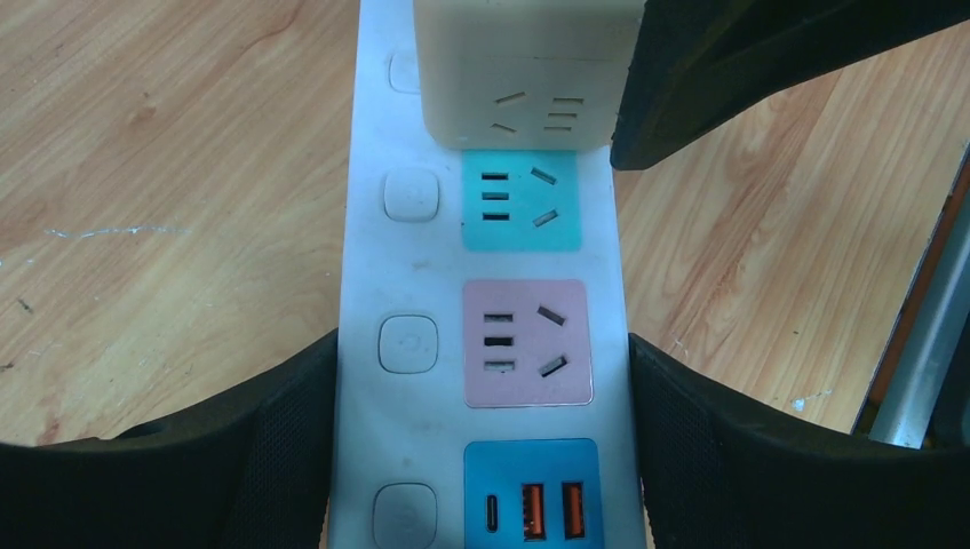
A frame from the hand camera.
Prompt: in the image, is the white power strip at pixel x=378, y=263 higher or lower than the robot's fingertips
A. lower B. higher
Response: B.

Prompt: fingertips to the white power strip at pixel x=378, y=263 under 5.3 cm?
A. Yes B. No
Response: A.

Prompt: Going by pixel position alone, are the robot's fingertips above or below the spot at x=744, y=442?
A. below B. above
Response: B.

